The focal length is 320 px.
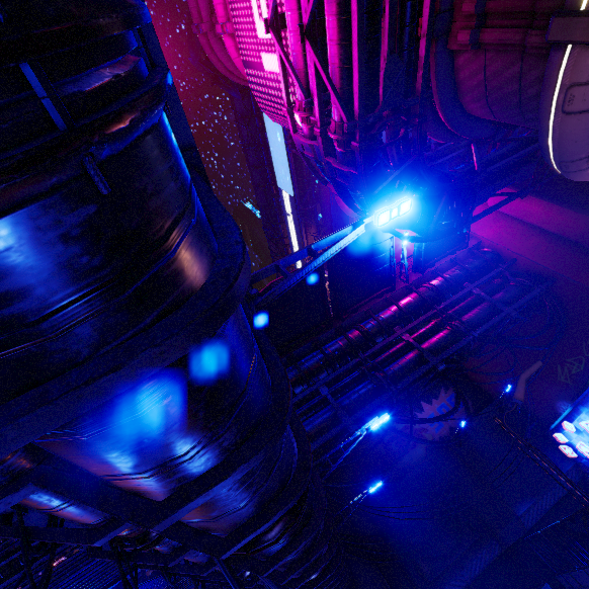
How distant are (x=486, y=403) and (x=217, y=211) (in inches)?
1224

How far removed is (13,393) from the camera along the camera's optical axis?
1.40m

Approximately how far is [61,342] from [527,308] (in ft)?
71.3

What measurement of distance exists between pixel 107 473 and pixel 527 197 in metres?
22.7

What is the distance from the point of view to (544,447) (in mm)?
21859

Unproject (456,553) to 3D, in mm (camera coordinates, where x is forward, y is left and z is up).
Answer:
(19139, -9573, -15261)

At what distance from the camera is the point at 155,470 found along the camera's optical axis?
2.20 metres

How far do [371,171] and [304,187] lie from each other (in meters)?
27.6

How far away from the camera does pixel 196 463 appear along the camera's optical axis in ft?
7.73

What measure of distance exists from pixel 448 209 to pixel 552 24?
25.7 feet

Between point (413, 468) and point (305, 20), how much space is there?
2707 centimetres

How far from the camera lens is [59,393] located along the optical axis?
1314 mm

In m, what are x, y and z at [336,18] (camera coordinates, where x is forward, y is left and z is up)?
(7.85, -1.01, 6.64)

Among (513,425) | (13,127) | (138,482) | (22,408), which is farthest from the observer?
(513,425)

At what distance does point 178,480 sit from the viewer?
95.0 inches

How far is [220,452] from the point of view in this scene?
2.50 m

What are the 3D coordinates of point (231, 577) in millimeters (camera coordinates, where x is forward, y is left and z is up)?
(4801, 948, -4228)

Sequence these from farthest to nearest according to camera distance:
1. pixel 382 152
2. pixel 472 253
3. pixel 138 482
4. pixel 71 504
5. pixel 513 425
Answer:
1. pixel 513 425
2. pixel 472 253
3. pixel 382 152
4. pixel 71 504
5. pixel 138 482

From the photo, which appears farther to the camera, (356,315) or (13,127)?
(356,315)

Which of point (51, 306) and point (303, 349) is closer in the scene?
point (51, 306)

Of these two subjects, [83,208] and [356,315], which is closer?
[83,208]

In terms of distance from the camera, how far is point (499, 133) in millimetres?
12289

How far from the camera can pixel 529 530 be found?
20.7 m
